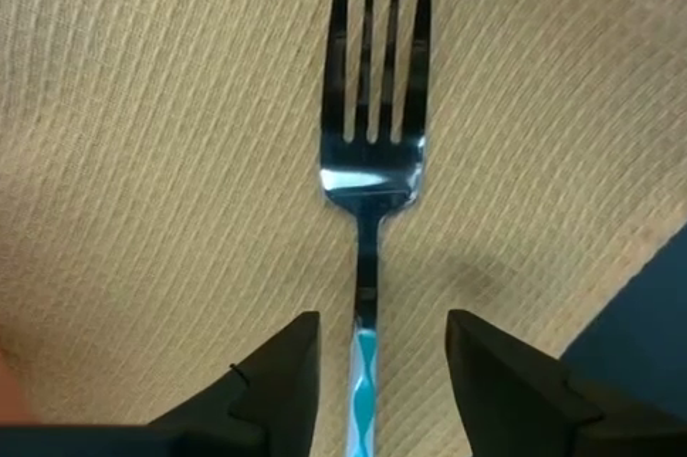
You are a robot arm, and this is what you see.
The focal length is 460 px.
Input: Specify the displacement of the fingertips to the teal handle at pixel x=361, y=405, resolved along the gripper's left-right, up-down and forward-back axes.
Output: Looks like 0.2 inches left, 0.9 inches down and 0.0 inches forward.
